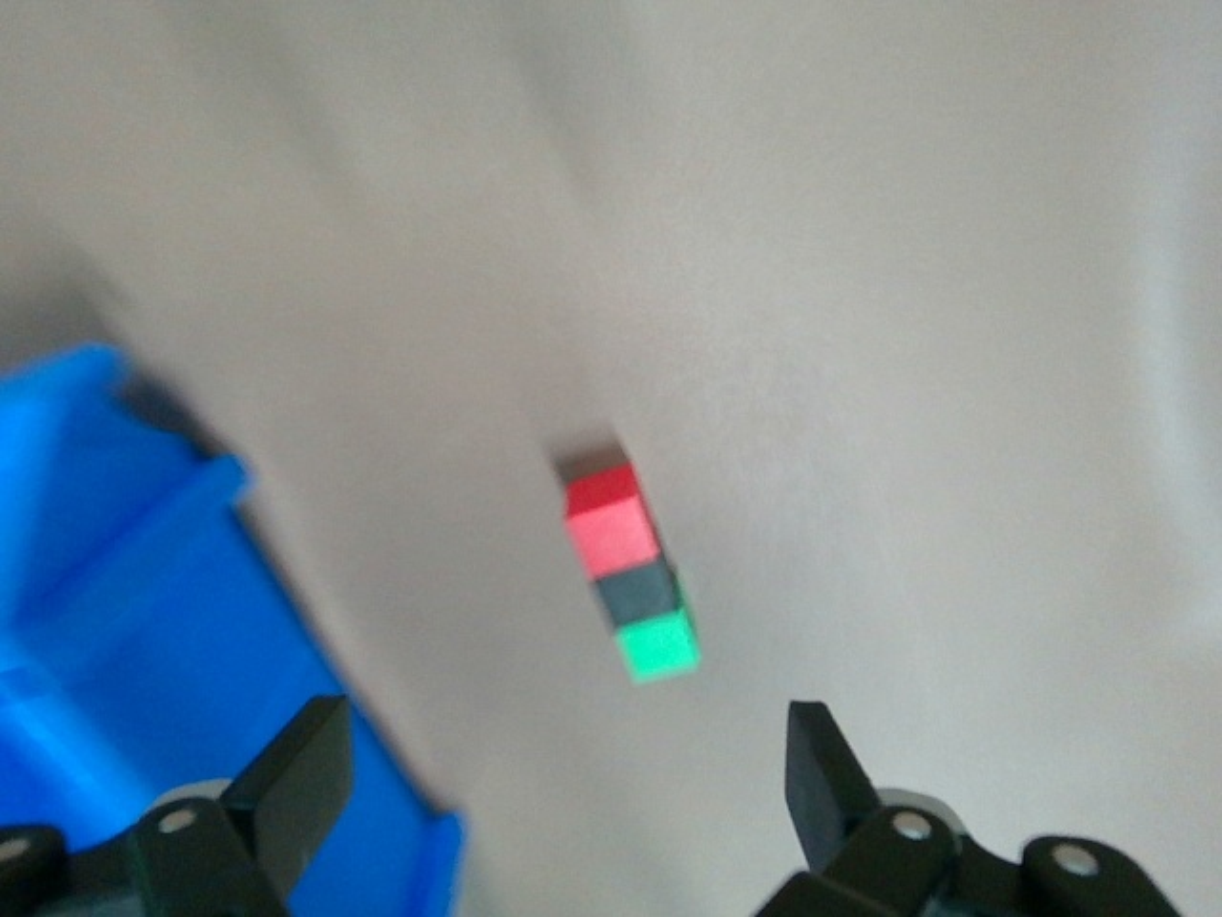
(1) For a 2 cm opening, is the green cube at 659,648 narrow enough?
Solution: No.
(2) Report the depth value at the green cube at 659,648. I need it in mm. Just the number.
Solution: 359
